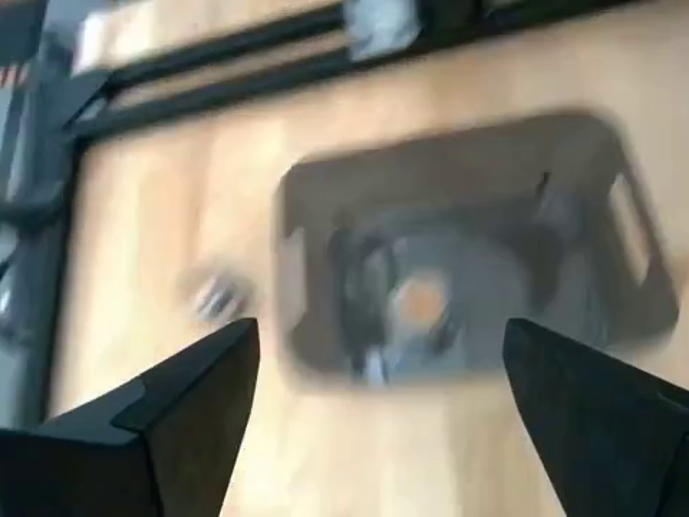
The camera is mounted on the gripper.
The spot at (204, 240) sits 37.8 cm from the camera.
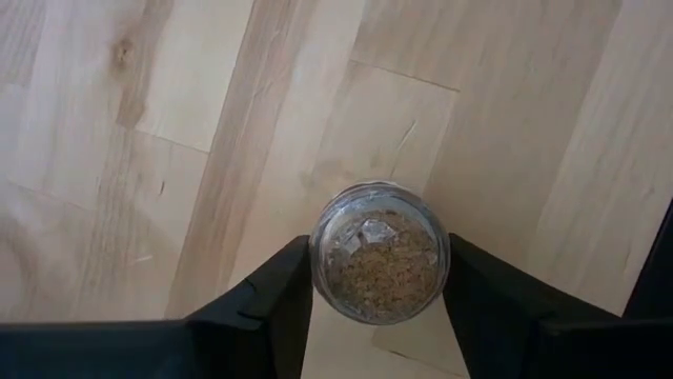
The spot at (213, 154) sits 14.8 cm from the camera.
